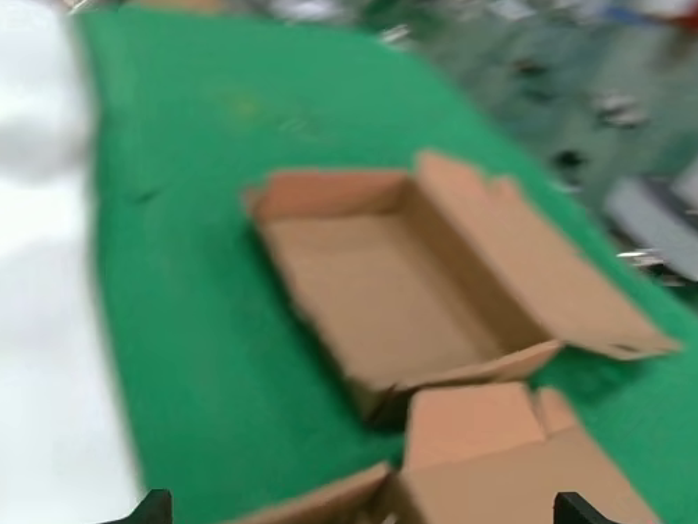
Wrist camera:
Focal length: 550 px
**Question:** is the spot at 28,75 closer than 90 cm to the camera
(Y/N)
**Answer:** Y

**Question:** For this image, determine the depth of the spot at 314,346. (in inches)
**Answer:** Around 17.7 in

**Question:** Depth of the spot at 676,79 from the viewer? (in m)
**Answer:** Around 5.163 m

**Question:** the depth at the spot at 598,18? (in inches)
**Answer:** Around 239.6 in

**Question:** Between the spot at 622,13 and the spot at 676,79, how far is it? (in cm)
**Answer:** Around 174.8 cm

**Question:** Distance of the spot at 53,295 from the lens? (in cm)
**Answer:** Around 40.2 cm

